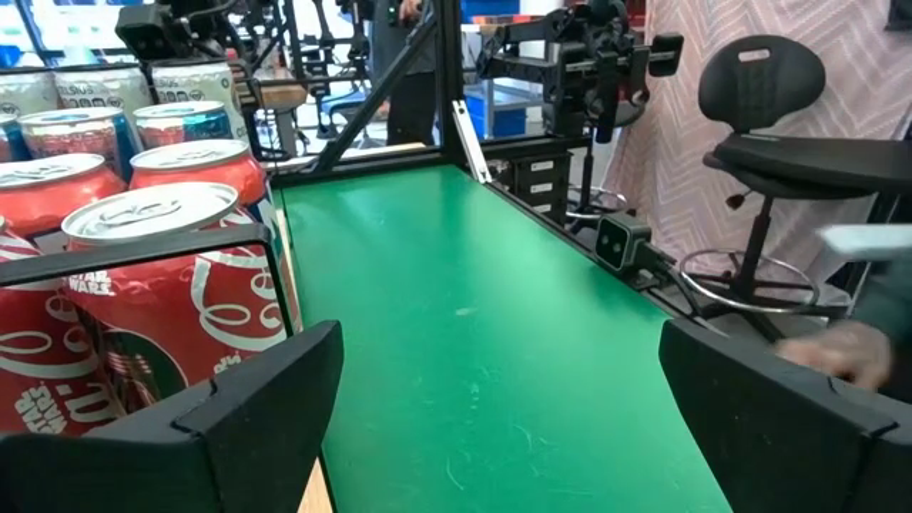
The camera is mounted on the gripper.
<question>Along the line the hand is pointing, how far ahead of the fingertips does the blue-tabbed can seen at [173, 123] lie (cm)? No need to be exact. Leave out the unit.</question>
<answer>20</answer>
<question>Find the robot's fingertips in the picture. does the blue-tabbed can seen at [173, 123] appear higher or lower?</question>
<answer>higher</answer>
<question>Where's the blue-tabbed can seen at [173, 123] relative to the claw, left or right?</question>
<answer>left</answer>
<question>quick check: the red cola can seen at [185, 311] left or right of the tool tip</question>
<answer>left</answer>
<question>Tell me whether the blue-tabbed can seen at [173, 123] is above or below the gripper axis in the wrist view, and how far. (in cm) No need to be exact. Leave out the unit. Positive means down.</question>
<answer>-4</answer>
